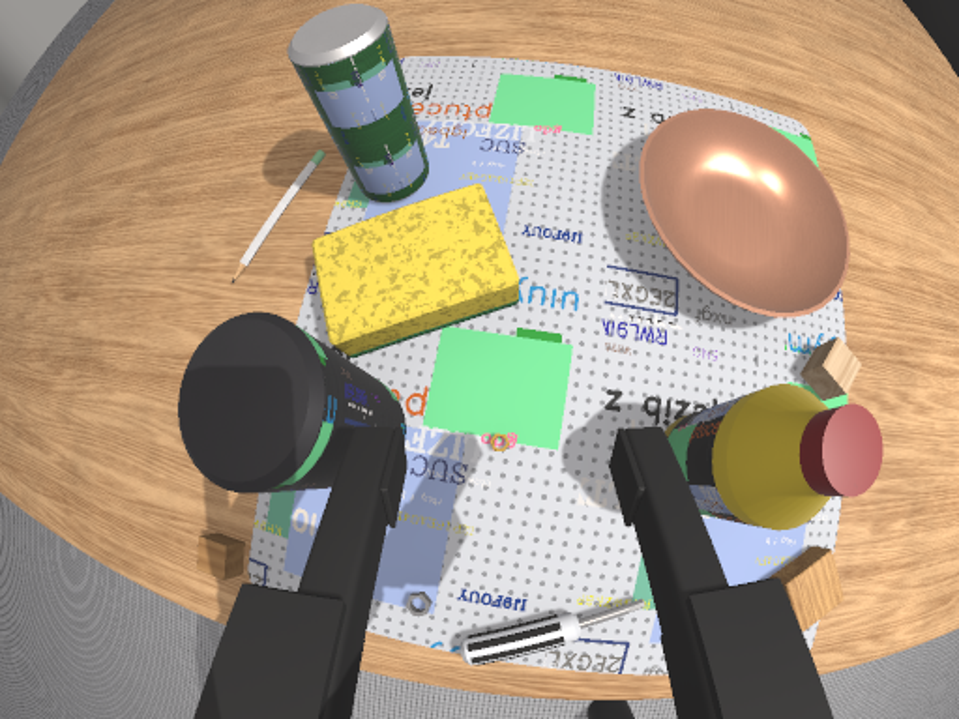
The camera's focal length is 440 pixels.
In a straight line, how far is the screwdriver from the fingertips? Round it. Reply in plain English.
I estimate 0.14 m.

Compared with the jaws, is the block seen at [811, 585] on the left or the right? Reply in plain English.
It's right for the block seen at [811, 585].

Self-check: in my camera frame, up or down to aim at the cube seen at [220, 555]? Reply in plain English.
Should be down.

Find the left/right offset of the bottle relative to the tips of the gripper. Round it. Reply in plain English.
0.09 m right to line up with the bottle.

tool tip to the sponge seen at [414, 272], distance please
Round it. Reply in plain English.
Estimated at 0.14 m.

Along the gripper's forward direction, how far do the fingertips have left to the surface at [619, 570]? Round it. Reply in plain English.
Approximately 0.04 m.

